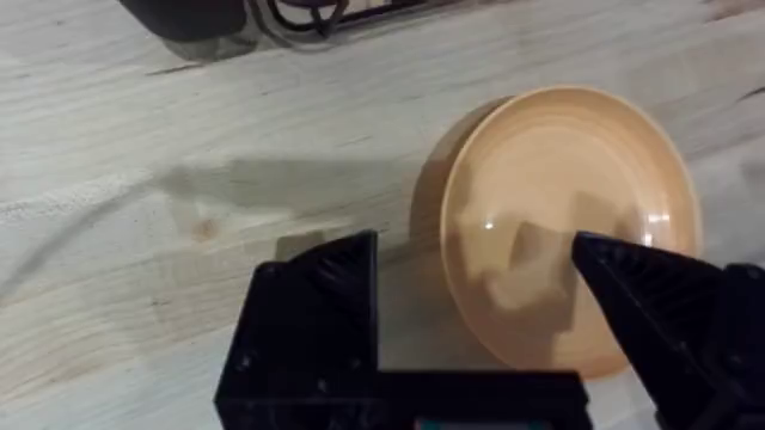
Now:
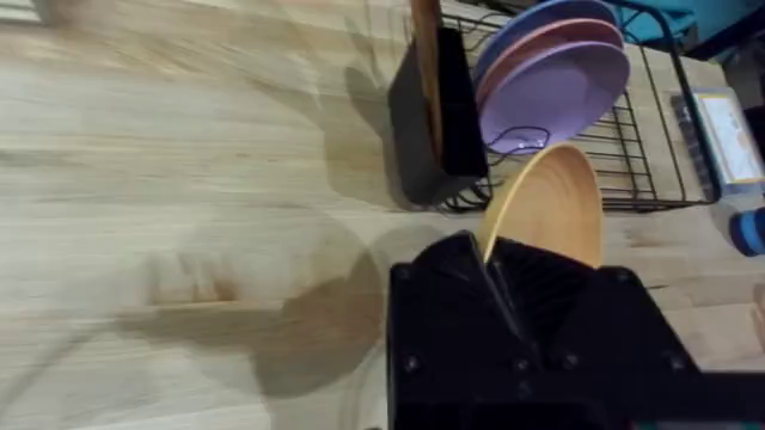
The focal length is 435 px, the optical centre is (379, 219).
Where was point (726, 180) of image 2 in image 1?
out of view
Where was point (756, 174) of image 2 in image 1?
out of view
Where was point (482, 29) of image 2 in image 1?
out of view
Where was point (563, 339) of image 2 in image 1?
on the gripper
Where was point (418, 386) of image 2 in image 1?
on the gripper
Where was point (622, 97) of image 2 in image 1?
out of view
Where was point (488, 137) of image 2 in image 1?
out of view
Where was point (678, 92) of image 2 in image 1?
out of view
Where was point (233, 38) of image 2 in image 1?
out of view
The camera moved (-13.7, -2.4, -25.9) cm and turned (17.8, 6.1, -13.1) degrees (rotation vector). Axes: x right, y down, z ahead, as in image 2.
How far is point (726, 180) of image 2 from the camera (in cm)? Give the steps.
Match in image 1: out of view, so can't triangulate
Estimated depth ≈ 69.3 cm
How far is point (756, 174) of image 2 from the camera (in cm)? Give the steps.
Match in image 1: out of view, so can't triangulate
Estimated depth ≈ 72.5 cm
